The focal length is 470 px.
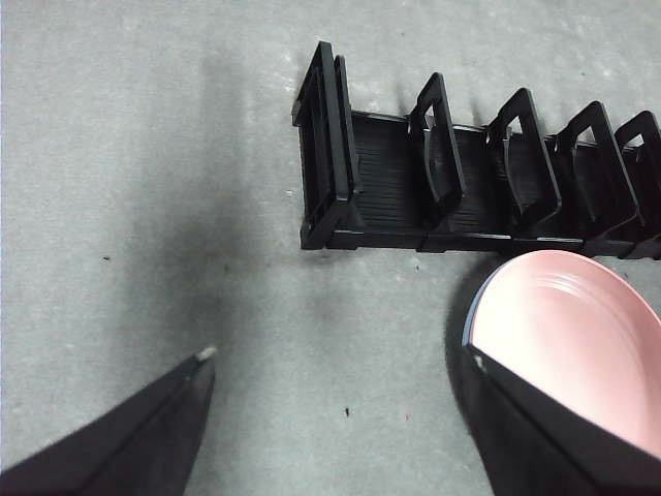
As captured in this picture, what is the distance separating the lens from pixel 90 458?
7.5 cm

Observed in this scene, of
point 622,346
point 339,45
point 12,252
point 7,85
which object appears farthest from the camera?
point 339,45

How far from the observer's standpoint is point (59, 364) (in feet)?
0.872

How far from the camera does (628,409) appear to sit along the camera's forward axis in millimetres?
356

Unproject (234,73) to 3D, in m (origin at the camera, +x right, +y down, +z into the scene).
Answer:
(-0.083, -0.141, 0.379)

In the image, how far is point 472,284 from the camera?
1.234ft

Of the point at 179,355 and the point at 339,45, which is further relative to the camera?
the point at 339,45

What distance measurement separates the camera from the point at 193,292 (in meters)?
0.304

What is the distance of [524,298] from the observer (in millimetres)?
368

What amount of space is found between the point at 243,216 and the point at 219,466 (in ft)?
0.529

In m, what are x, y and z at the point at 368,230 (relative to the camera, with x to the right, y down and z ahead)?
(0.022, -0.013, 0.336)

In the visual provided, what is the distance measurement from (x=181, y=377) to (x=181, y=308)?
205 mm

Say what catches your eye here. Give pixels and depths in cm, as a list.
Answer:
- pink plate (578, 341): 37.2 cm

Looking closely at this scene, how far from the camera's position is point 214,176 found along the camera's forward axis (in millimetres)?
340

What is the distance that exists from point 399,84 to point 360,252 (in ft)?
0.584

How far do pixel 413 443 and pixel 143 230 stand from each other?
0.227 meters

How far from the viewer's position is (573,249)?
0.399 meters

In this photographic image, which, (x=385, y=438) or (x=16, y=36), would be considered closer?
(x=385, y=438)
